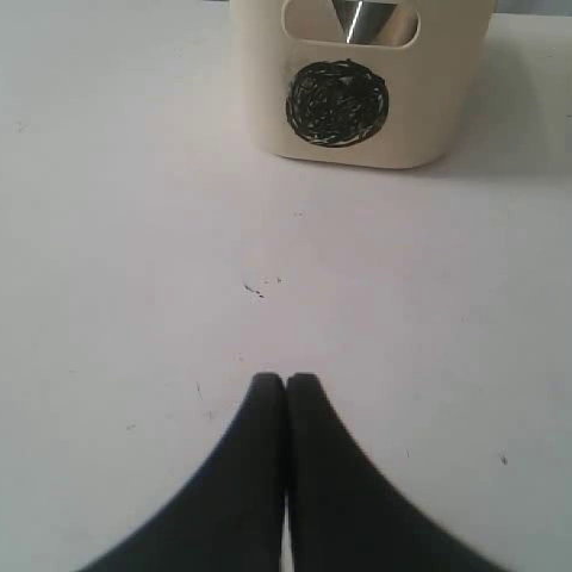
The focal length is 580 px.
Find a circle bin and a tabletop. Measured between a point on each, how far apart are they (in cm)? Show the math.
Circle bin: pixel (356, 84), depth ≈ 36.8 cm
Tabletop: pixel (64, 240), depth ≈ 36.5 cm
Offset across the image ≈ 20.6 cm
Depth offset = 36.8 - 36.5 = 0.3 cm
Total distance = sqrt(offset across the image^2 + depth offset^2) = sqrt(20.6^2 + 0.3^2) = 20.6 cm
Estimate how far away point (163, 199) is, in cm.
39.8
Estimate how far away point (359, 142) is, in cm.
40.2
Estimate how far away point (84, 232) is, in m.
0.370
